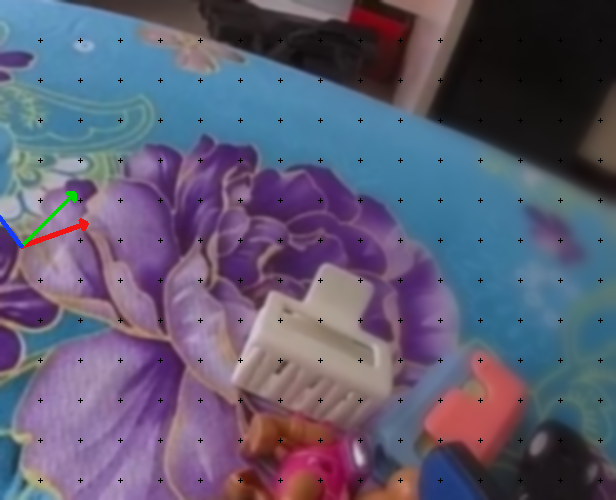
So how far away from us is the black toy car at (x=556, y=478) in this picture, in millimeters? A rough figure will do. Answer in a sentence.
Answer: The black toy car at (x=556, y=478) appears at a camera distance of 191 millimetres.
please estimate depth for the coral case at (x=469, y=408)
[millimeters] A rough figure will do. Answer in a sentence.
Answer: The coral case at (x=469, y=408) lies at roughly 204 millimetres from the camera.
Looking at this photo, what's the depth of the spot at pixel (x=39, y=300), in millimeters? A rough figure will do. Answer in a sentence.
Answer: From the look of it, the spot at pixel (x=39, y=300) is 198 millimetres from the camera.
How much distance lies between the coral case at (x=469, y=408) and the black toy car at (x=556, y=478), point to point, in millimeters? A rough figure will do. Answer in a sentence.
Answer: The black toy car at (x=556, y=478) lies at a distance from the coral case at (x=469, y=408) of about 45 millimetres.
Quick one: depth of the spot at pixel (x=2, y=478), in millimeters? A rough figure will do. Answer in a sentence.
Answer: The camera is separated from the spot at pixel (x=2, y=478) by 148 millimetres.
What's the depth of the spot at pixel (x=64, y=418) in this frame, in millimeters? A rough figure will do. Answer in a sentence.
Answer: The camera sees the spot at pixel (x=64, y=418) at a depth of 171 millimetres.
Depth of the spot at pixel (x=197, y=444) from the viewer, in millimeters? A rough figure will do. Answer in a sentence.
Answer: The distance between the lens and the spot at pixel (x=197, y=444) is 181 millimetres.
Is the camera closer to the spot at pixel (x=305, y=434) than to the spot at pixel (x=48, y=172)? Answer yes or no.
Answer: Yes.
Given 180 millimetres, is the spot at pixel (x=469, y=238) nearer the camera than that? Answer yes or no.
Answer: No.
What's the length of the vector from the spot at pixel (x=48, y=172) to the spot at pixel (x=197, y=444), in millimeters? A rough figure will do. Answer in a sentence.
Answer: Taking depth into account, the spot at pixel (x=48, y=172) and the spot at pixel (x=197, y=444) are 147 millimetres apart.
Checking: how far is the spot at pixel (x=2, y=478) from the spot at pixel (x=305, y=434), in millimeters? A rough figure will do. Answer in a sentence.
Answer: The spot at pixel (x=2, y=478) and the spot at pixel (x=305, y=434) are 96 millimetres apart.
